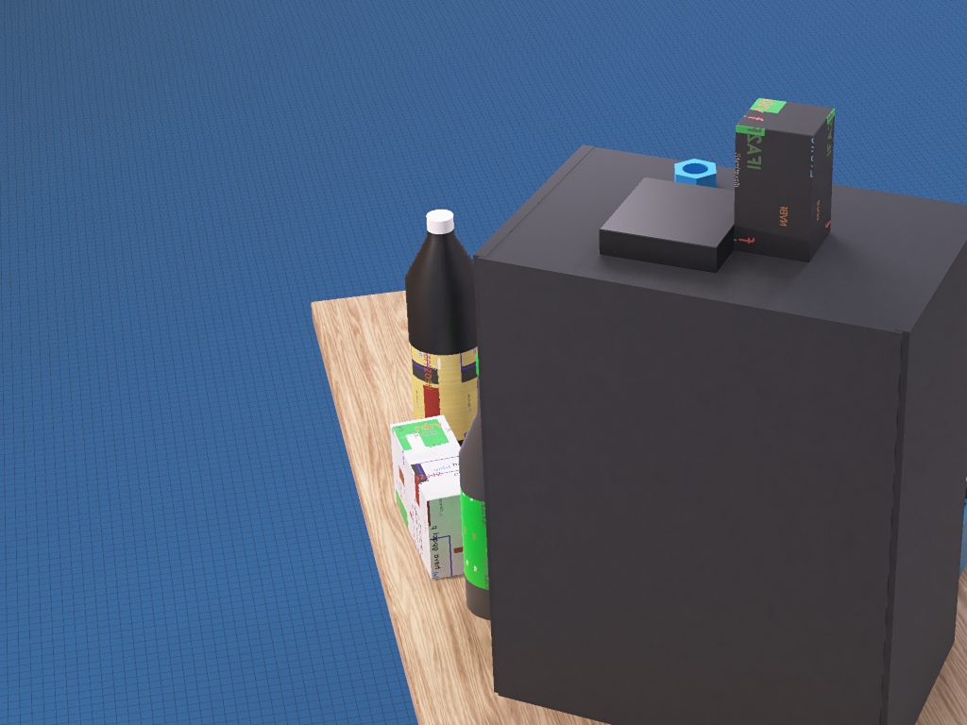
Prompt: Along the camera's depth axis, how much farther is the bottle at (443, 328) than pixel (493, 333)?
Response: 0.49 meters farther.

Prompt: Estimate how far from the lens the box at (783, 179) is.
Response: I'd estimate 2.04 meters.

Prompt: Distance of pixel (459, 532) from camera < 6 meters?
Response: Yes

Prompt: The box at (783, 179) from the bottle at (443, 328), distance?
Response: Looks like 0.68 meters.

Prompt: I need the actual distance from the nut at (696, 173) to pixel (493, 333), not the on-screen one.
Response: Roughly 0.26 meters.

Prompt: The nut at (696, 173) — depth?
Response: 2.21 meters, roughly.

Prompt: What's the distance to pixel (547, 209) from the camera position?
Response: It's roughly 2.18 meters from the lens.

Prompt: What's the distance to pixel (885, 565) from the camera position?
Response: I'd say 2.07 meters.

